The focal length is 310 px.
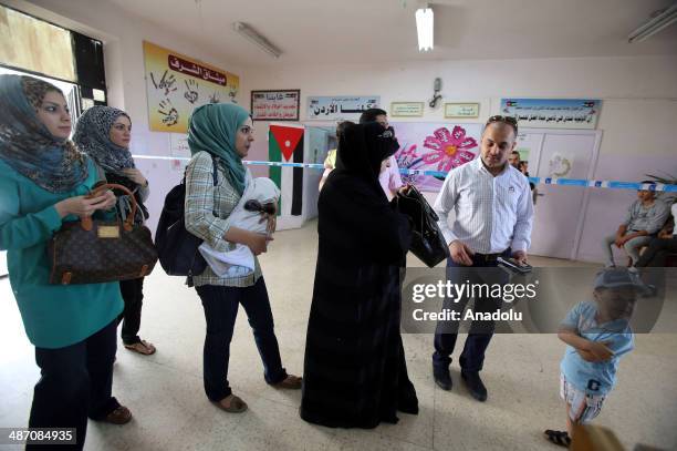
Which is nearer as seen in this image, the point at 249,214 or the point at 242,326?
the point at 249,214

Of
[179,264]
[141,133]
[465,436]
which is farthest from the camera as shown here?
[141,133]

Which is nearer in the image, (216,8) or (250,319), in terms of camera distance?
(250,319)

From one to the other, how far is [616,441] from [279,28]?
443 centimetres

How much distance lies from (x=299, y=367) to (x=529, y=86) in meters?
4.68

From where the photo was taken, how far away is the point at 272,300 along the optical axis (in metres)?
2.70

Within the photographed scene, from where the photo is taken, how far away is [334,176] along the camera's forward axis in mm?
1137

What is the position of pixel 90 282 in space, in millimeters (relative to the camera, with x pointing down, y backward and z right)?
(183, -1010, -805)

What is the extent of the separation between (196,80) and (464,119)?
13.1 feet

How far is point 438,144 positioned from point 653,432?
4.06m

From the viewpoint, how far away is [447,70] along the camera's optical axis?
4578mm

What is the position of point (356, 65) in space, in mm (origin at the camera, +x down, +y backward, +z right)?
(-2528, -4945, 290)

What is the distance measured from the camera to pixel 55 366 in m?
0.99

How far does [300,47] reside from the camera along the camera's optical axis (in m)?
4.38

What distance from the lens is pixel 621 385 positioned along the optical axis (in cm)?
183

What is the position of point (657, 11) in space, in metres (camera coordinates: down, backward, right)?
(-1.97, -2.88, 2.95)

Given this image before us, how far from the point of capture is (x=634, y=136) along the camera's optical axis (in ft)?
13.3

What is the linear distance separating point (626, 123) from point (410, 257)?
329 centimetres

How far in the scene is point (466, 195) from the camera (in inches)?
64.0

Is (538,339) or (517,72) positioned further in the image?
(517,72)

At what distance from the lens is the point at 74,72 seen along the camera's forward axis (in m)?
3.28

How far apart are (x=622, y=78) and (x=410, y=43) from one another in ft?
8.98

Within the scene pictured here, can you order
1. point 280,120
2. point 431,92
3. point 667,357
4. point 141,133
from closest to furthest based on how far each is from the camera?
point 667,357
point 141,133
point 431,92
point 280,120
